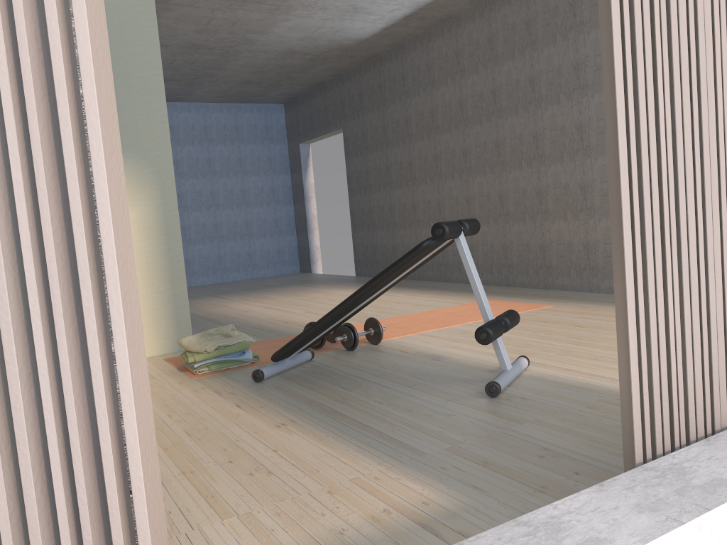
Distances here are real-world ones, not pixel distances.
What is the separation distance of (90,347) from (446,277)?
6430 mm

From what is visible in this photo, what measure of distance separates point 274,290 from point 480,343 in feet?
17.9

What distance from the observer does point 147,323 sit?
4.20 meters

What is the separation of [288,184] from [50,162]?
974cm

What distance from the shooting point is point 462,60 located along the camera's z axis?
252 inches

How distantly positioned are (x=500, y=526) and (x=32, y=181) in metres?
0.87

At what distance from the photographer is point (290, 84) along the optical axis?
8.91 metres

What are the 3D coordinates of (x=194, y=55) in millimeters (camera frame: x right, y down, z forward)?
(-1882, -2421, 7028)

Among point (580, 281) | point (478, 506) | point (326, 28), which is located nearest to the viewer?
point (478, 506)

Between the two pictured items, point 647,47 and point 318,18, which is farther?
point 318,18

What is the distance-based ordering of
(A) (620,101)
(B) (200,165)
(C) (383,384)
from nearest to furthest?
(A) (620,101) < (C) (383,384) < (B) (200,165)

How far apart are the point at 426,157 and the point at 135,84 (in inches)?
146

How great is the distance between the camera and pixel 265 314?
5797mm

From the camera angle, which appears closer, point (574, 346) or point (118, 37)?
point (574, 346)

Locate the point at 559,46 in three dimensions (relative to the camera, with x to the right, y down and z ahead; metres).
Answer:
(1.65, -1.91, 5.32)

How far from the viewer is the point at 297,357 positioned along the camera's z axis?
3.52m

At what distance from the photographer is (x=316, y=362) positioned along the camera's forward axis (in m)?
3.58

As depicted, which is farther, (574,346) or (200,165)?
(200,165)

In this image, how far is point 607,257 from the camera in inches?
203

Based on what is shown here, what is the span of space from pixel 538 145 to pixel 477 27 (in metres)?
1.43

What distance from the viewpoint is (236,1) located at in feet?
17.9

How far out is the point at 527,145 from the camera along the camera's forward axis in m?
5.76

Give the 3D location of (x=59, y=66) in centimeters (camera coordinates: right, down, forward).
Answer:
(-35, -24, 72)
